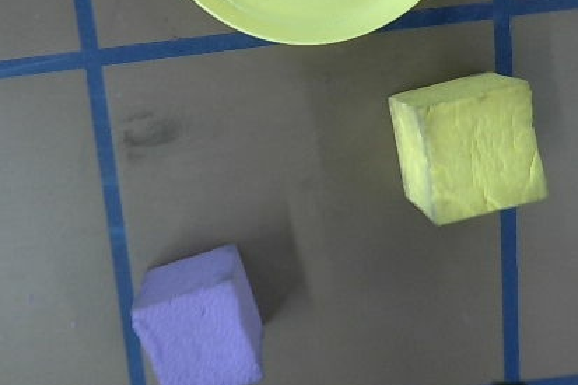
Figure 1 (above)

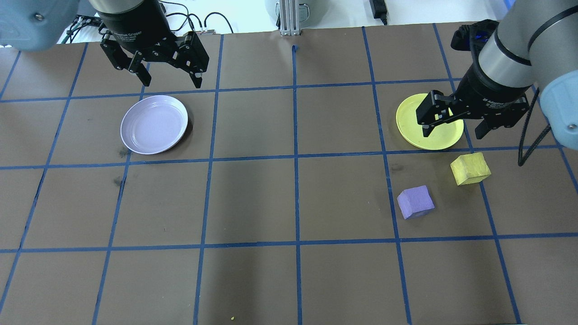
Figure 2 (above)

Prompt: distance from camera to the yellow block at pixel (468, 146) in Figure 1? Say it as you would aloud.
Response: thirty-two centimetres

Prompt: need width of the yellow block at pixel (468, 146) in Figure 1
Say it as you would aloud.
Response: eight centimetres

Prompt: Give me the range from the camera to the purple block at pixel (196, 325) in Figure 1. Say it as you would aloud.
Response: thirty-four centimetres

